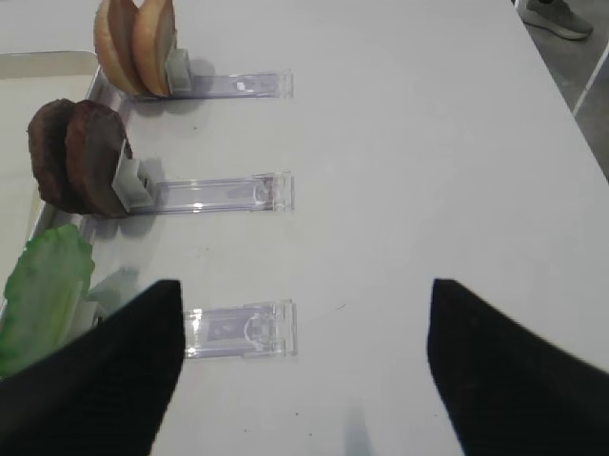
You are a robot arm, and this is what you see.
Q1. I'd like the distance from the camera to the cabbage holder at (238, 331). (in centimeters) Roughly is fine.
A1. approximately 33 centimeters

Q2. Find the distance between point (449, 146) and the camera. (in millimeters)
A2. approximately 435 millimeters

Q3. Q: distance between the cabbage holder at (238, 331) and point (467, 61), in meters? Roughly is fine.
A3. approximately 0.38 meters

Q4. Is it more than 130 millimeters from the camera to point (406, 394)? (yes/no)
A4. yes

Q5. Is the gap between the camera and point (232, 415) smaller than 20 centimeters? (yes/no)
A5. no

